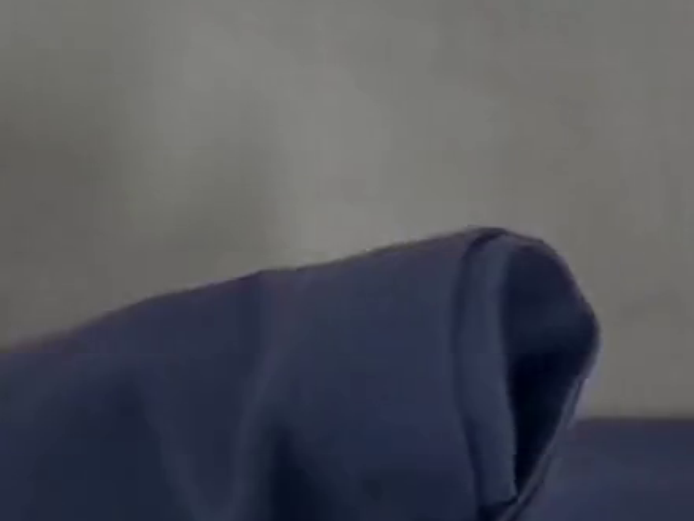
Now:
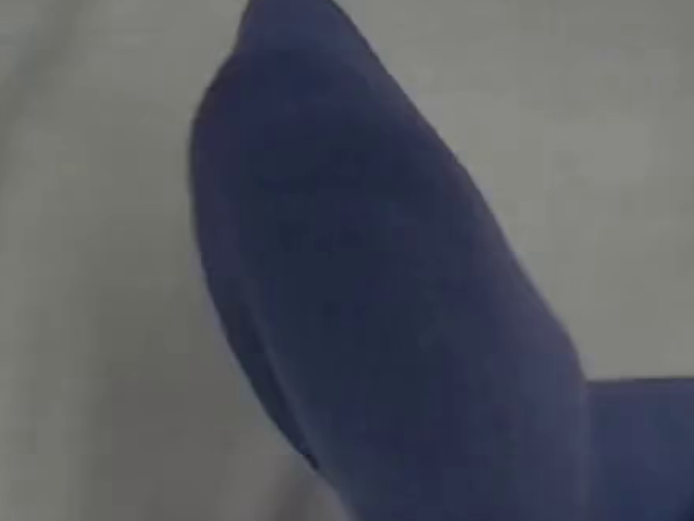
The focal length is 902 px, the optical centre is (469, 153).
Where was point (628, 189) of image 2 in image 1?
[336, 165]
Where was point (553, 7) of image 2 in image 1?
out of view
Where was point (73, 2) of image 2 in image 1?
out of view
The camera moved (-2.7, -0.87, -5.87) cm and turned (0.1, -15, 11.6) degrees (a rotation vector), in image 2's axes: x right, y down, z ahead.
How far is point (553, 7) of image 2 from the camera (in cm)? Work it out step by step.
Match in image 1: out of view, so can't triangulate
Depth by eye: about 38.4 cm
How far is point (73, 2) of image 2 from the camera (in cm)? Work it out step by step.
Match in image 1: out of view, so can't triangulate
Depth by eye: about 34.5 cm
